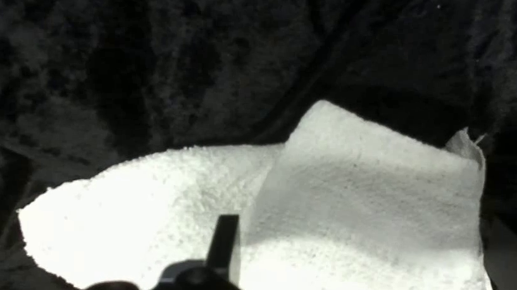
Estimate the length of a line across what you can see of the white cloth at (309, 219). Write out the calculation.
Physical size: about 20.2 cm
Opposite edges: (19, 221), (478, 219)
Size in pixels = sqrt((478 - 19)^2 + (221 - 219)^2) = 459 px
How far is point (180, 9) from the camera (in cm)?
17.4
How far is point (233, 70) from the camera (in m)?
0.19
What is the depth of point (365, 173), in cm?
16.3
